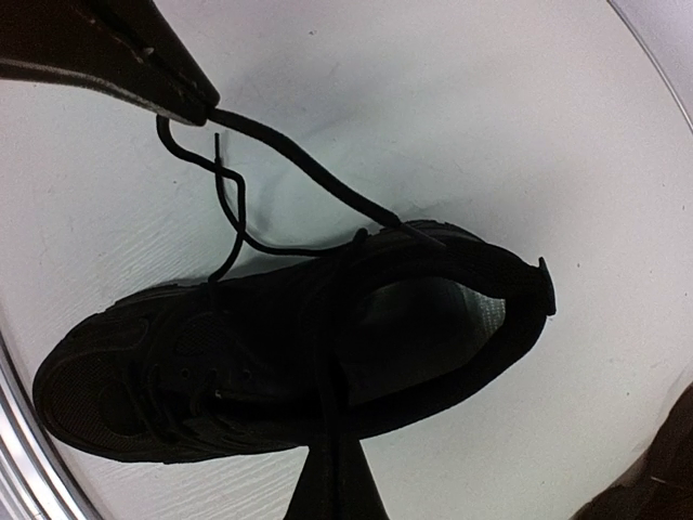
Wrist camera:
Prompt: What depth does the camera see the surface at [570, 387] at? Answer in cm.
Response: Roughly 24.1cm.

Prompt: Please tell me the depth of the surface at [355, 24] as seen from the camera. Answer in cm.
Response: Roughly 25.4cm.

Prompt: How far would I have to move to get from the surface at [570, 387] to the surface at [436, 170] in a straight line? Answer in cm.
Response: Roughly 19.6cm.

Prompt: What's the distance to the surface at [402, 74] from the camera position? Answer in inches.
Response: Roughly 9.9in.

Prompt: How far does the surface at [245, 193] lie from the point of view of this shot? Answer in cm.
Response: Roughly 23.3cm.

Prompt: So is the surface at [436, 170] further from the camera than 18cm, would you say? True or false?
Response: True.

